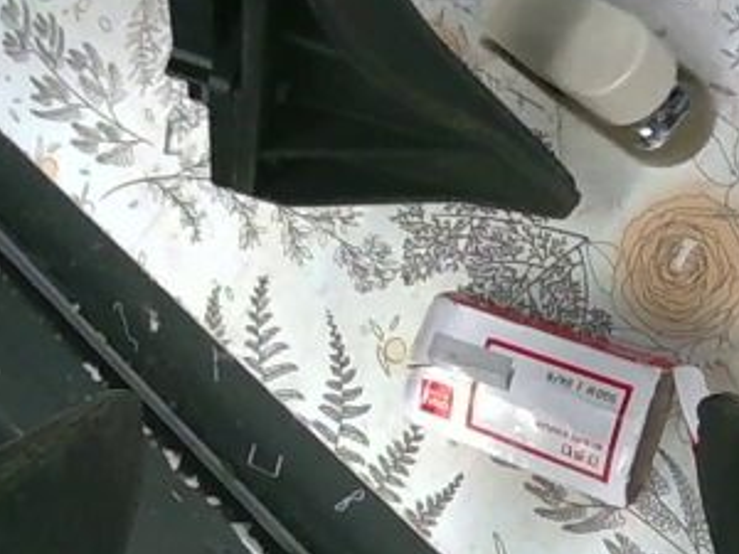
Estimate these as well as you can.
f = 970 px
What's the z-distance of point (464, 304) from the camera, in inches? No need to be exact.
Depth: 11 in.

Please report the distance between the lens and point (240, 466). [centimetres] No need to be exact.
About 34 cm from the camera.

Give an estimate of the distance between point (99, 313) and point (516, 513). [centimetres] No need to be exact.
It comes to 19 cm.

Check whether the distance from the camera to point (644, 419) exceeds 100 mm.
yes

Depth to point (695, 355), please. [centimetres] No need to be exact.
Roughly 25 cm from the viewpoint.

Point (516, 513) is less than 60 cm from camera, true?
yes

